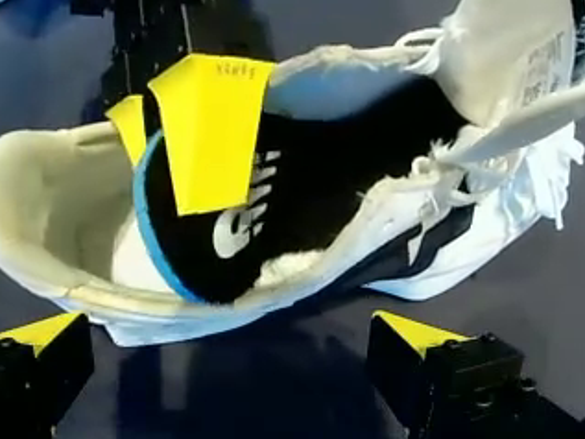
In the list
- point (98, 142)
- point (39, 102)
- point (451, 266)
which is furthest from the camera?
point (39, 102)

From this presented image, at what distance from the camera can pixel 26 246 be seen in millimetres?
89

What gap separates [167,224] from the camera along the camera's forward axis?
0.098 m

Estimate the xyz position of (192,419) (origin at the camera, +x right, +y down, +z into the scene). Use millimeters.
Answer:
(-46, 103, 174)

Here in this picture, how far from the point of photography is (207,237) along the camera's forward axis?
10.9cm

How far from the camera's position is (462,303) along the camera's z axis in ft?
0.658

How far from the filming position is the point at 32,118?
0.692ft

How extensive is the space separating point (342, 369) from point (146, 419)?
0.102m

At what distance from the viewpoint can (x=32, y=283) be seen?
90 mm

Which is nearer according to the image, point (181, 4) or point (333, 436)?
point (181, 4)

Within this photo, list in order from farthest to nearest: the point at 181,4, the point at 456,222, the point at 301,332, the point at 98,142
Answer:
1. the point at 301,332
2. the point at 456,222
3. the point at 98,142
4. the point at 181,4

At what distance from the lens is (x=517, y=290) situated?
20.5 cm

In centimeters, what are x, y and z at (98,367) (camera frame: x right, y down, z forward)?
(-9.8, 8.1, 17.5)

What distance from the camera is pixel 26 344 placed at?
69mm

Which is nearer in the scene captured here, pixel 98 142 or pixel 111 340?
pixel 98 142

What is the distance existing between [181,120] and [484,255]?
151 millimetres

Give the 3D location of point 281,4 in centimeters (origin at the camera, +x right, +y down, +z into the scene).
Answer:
(-0.4, -15.4, 25.0)

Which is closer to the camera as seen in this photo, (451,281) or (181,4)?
(181,4)

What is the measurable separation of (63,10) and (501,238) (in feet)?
1.119

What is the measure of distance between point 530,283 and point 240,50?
0.216 metres

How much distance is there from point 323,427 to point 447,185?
137mm

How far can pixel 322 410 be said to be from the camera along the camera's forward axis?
0.593 feet

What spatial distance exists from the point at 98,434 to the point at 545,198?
24.7cm
